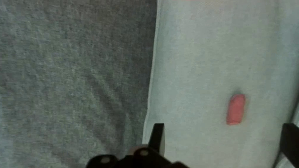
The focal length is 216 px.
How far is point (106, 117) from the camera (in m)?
0.58
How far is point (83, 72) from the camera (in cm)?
51.5
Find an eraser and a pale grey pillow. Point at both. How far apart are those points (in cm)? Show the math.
Eraser: at (236, 109), depth ≈ 35.8 cm
Pale grey pillow: at (193, 65), depth ≈ 33.2 cm
Offset across the image ≈ 10.0 cm
Depth offset = 35.8 - 33.2 = 2.6 cm
Straight-line distance = sqrt(offset across the image^2 + depth offset^2) = sqrt(10.0^2 + 2.6^2) = 10.3 cm
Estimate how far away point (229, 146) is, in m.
0.40
